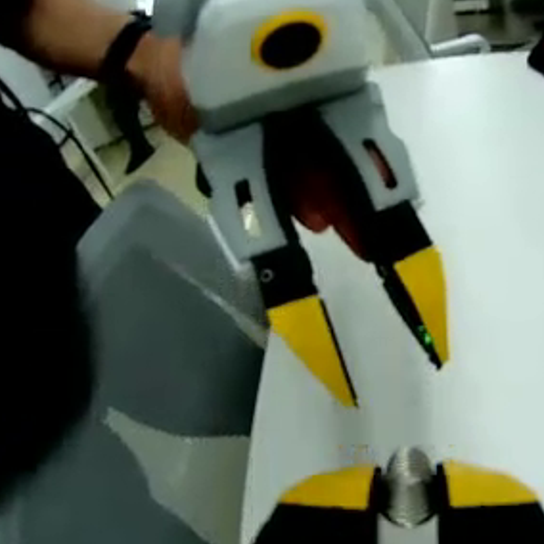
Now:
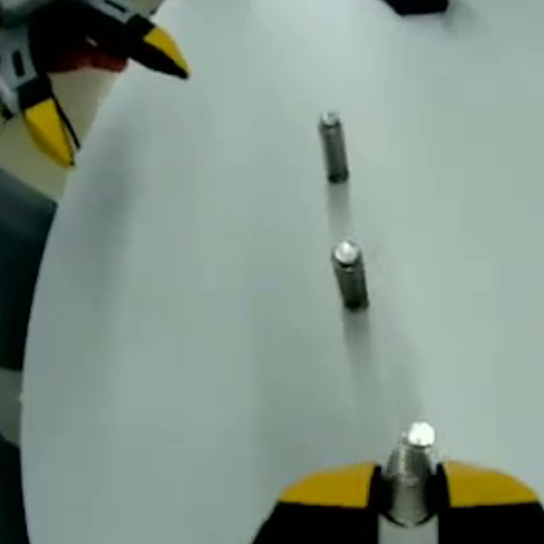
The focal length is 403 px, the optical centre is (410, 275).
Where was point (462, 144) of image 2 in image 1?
out of view
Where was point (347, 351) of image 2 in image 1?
out of view
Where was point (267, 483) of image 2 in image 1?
out of view
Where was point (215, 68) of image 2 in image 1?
[444, 160]
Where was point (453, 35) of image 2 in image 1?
out of view
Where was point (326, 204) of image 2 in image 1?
out of view
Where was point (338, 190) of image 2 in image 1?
out of view
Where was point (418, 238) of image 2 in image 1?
out of view
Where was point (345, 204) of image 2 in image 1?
out of view
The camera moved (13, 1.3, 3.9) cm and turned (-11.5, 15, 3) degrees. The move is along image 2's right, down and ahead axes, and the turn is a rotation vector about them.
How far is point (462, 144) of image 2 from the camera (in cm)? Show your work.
Match in image 1: out of view, so can't triangulate
Estimated depth: about 30.5 cm
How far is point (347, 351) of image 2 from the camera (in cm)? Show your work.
Match in image 1: out of view, so can't triangulate
Estimated depth: about 22.7 cm
